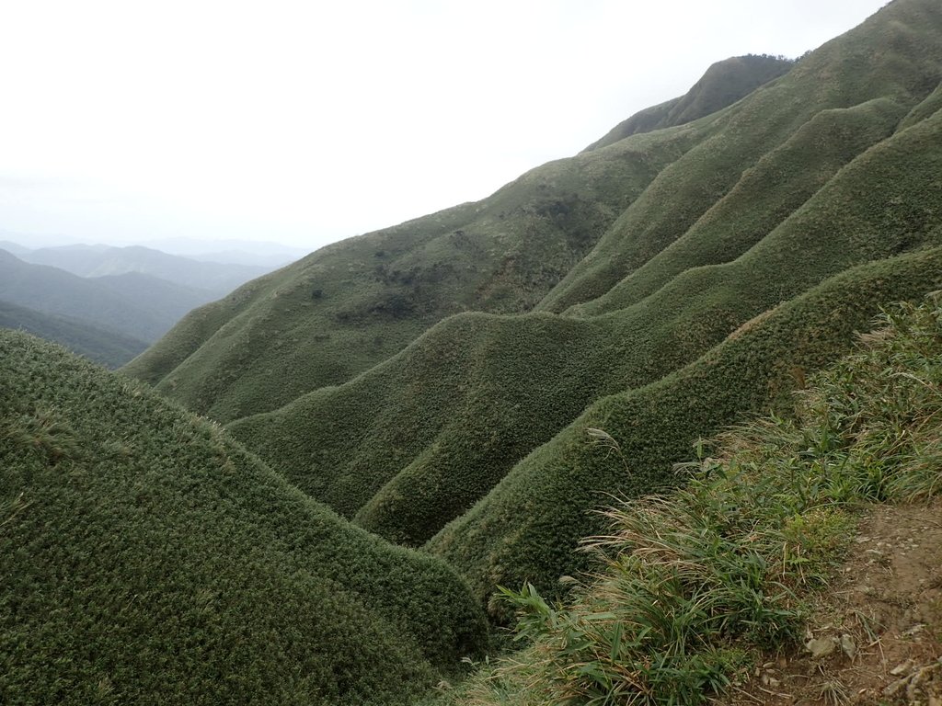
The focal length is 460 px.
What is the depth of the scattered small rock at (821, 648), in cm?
466.8
